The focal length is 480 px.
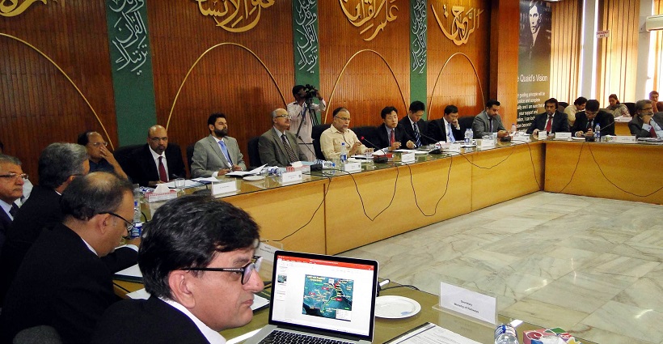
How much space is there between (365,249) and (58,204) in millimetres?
2577

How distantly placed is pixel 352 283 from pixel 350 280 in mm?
12

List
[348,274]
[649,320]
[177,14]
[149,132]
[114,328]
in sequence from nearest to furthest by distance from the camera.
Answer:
[114,328] < [348,274] < [649,320] < [149,132] < [177,14]

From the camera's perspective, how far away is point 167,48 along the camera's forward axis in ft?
16.7

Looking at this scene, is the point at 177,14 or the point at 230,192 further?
the point at 177,14

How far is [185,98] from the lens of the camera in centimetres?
527

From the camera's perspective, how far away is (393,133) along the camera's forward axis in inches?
220

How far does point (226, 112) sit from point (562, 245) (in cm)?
378

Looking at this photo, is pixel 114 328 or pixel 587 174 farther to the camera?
pixel 587 174

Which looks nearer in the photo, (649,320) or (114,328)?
(114,328)

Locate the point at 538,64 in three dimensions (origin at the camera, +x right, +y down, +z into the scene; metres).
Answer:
(4.35, -2.26, 10.11)

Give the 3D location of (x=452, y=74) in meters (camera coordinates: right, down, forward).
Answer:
(2.13, -1.72, 8.48)

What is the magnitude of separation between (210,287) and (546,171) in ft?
20.0

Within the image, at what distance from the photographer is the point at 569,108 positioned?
898cm

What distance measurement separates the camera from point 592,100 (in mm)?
6262

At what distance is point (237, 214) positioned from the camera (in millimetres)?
1068

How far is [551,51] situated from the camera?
1042cm

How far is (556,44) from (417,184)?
776 centimetres

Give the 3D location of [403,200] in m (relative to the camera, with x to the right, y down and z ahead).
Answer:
(0.68, 0.27, 4.55)

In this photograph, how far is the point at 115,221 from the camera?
5.63ft

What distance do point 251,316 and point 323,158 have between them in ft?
13.7

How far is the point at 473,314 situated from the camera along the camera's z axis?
58.8 inches

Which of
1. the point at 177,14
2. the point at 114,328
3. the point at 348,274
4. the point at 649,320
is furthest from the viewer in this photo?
the point at 177,14
